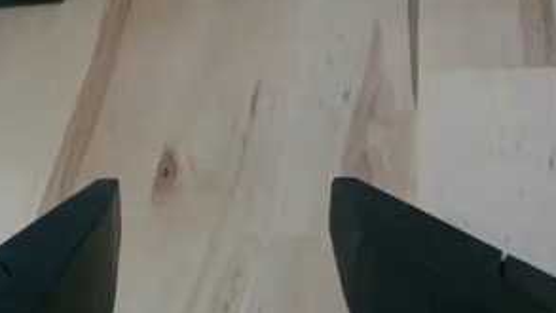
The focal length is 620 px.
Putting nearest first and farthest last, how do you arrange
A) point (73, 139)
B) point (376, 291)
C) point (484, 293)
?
1. point (484, 293)
2. point (376, 291)
3. point (73, 139)

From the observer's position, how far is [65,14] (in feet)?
0.886

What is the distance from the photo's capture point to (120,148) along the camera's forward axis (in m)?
0.227

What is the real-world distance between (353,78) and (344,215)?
0.125 meters

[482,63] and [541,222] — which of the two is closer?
[541,222]

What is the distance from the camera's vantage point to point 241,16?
0.248 metres

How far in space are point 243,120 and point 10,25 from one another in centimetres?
13.5

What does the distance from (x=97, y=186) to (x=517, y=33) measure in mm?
170

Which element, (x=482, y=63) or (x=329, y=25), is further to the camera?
(x=329, y=25)

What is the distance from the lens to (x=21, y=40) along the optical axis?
10.52 inches

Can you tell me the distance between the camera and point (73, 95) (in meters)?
0.244

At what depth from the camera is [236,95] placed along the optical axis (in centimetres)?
22.9

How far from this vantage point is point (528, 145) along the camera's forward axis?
0.656 feet

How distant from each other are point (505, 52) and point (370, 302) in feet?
0.483

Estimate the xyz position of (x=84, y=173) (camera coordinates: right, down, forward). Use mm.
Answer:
(-73, 7, 224)

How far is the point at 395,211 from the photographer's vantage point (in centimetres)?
9.6

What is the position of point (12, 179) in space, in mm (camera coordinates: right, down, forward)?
(-103, 9, 229)

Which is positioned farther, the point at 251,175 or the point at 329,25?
the point at 329,25

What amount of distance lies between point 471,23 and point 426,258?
0.163m

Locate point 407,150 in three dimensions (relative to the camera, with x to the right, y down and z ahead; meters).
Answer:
(0.040, -0.002, 0.206)

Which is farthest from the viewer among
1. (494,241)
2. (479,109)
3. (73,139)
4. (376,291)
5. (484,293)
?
(73,139)

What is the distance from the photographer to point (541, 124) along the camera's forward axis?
0.664ft

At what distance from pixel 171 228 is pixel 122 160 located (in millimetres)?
36
